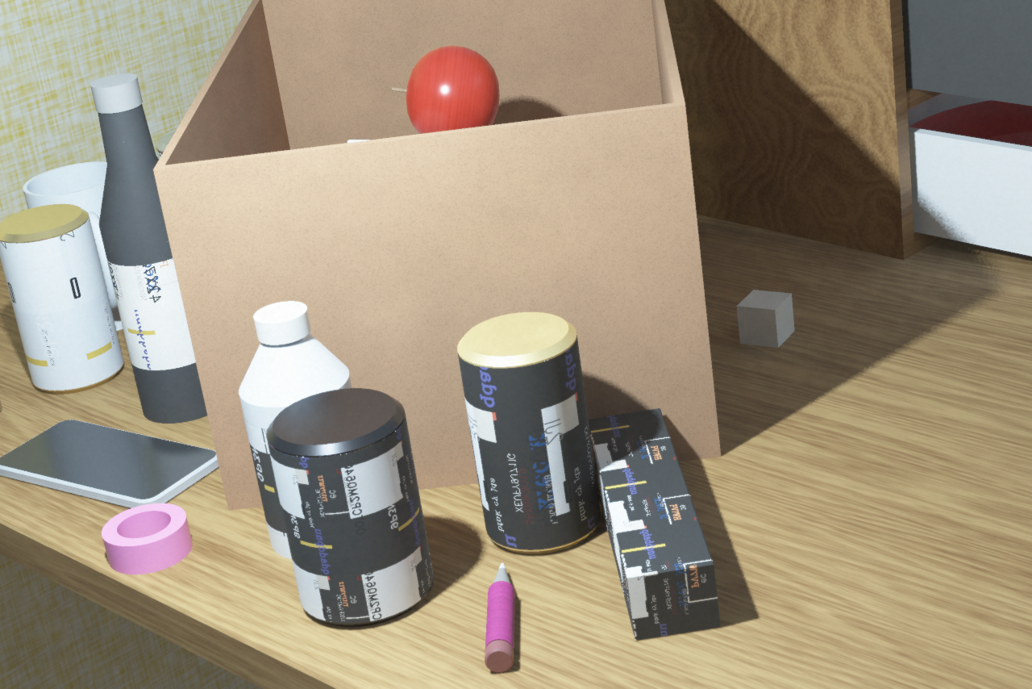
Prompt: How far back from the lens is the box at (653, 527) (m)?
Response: Approx. 1.009 m.

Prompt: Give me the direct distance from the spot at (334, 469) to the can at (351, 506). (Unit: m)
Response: Approx. 0.023 m.

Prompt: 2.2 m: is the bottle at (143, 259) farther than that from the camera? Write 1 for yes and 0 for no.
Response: 0

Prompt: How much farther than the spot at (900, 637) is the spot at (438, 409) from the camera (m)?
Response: Approx. 0.188 m.

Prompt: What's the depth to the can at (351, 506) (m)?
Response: Approx. 0.998 m.

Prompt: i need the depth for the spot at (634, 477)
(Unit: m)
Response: Approx. 1.062 m.

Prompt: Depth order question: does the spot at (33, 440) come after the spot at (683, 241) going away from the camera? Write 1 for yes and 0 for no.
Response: 1

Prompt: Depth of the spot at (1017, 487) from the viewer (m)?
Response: Approx. 1.073 m.

